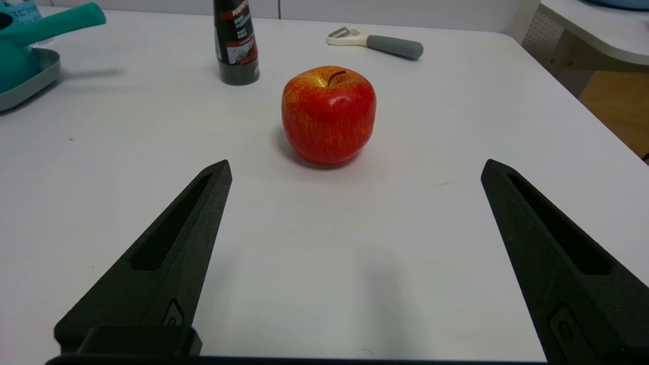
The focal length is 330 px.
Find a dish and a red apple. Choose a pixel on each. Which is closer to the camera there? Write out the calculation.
Dish: pixel (28, 85), depth: about 33.2 cm
Red apple: pixel (328, 114), depth: about 24.0 cm
Compare the depths: 24.0 < 33.2
Closer: red apple
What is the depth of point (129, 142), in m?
0.301
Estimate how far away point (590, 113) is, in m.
0.370
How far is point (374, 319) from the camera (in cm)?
18.7
